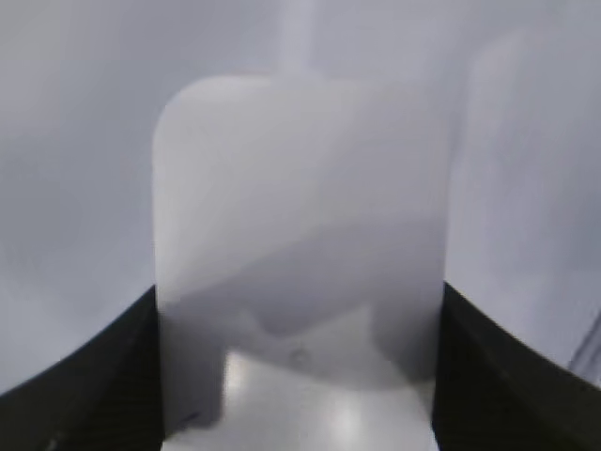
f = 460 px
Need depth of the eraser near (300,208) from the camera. 9.4 cm
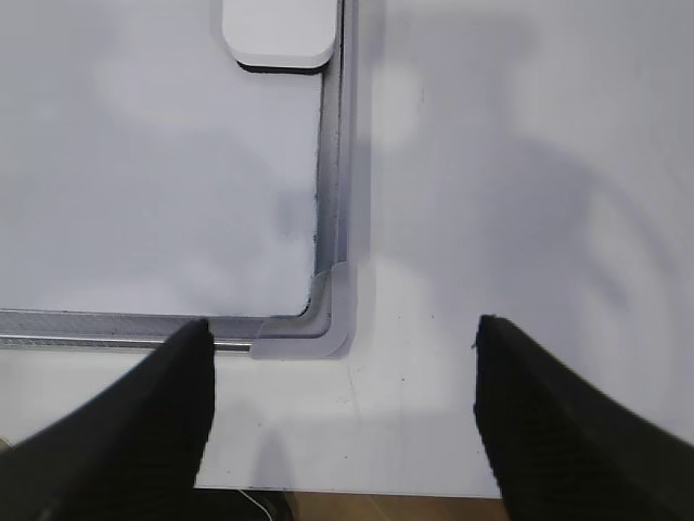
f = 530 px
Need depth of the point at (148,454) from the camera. 8.2 cm
